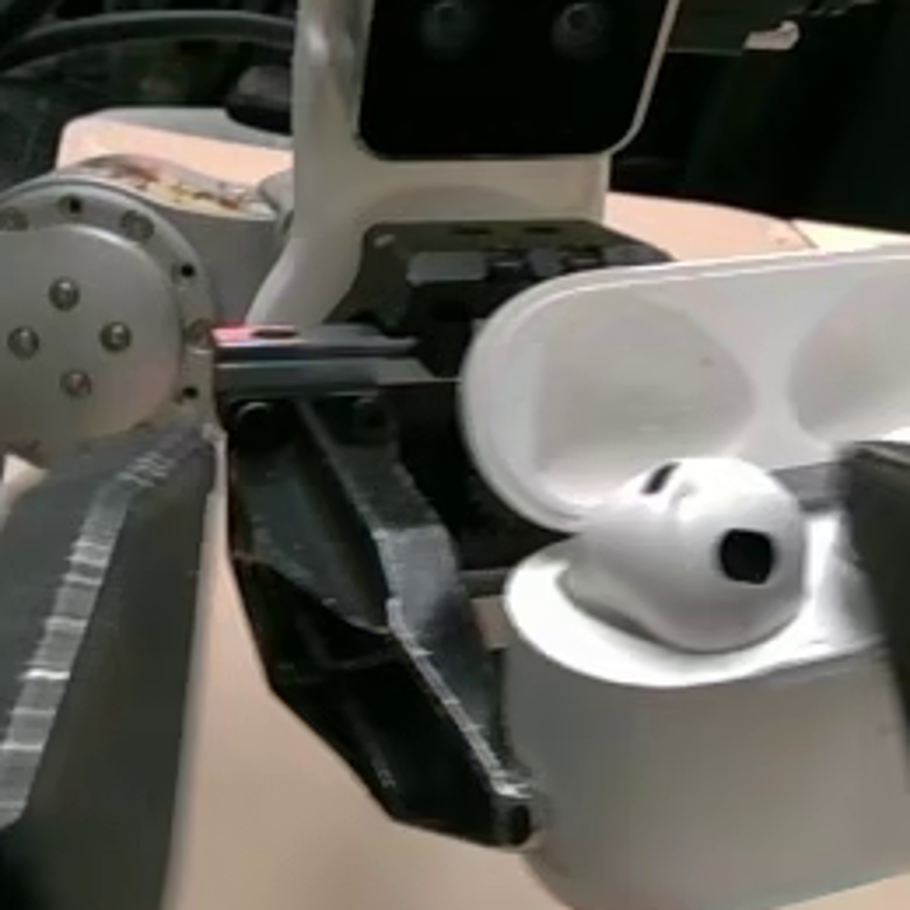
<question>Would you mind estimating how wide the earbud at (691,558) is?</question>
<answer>0.016 m</answer>
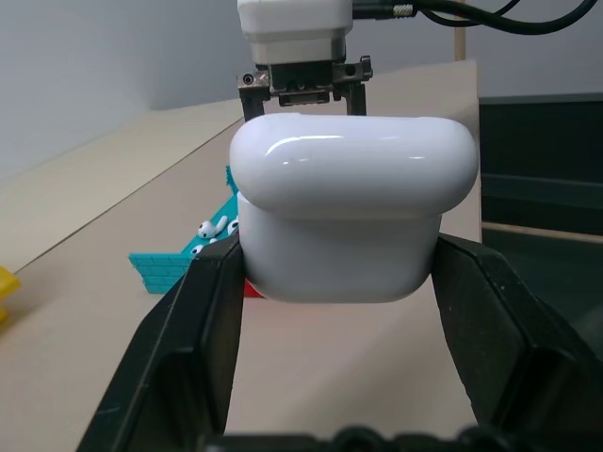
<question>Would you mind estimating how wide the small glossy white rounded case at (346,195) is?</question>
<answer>0.045 m</answer>
